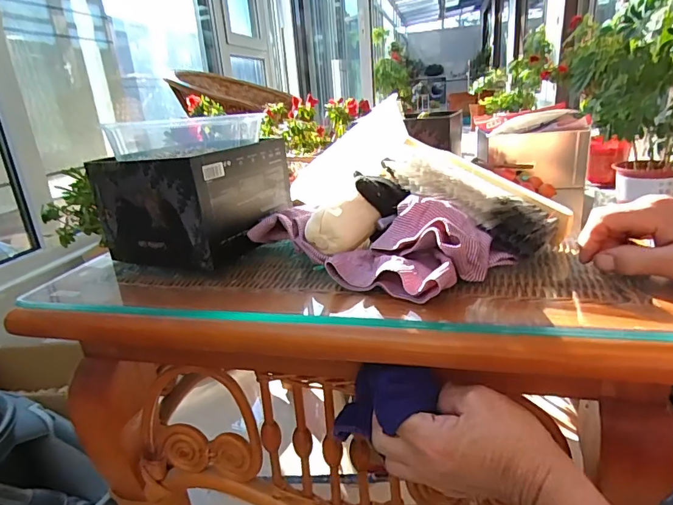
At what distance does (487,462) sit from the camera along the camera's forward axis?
28.4 cm

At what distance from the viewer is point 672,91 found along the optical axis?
1828 millimetres

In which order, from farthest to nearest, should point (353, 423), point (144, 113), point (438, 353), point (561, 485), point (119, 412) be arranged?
point (144, 113) → point (119, 412) → point (353, 423) → point (438, 353) → point (561, 485)

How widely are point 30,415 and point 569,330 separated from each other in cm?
75.5

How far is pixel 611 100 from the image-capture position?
5.717 feet

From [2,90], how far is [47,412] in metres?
1.129

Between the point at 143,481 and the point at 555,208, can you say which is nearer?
the point at 555,208

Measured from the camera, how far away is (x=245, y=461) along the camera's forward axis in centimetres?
44.2

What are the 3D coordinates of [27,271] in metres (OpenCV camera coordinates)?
(-0.966, 0.058, 1.388)

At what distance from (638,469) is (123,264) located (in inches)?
19.90

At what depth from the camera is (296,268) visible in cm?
44.4

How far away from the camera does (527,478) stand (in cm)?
27.3

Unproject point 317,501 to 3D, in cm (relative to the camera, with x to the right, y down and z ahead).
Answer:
(-1.9, 24.0, 43.0)

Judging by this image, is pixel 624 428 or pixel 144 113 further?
pixel 144 113

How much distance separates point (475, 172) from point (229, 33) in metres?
2.558

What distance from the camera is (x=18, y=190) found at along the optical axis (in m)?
1.401

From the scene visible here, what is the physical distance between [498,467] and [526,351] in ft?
0.250

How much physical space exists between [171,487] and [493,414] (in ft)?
1.198

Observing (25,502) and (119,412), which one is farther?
(25,502)

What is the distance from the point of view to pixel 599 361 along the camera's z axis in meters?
0.290

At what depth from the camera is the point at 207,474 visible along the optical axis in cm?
46.5

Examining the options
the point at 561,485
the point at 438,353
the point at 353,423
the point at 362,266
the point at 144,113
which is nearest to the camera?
the point at 561,485

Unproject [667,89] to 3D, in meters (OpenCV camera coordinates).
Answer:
(1.369, -0.676, 1.840)
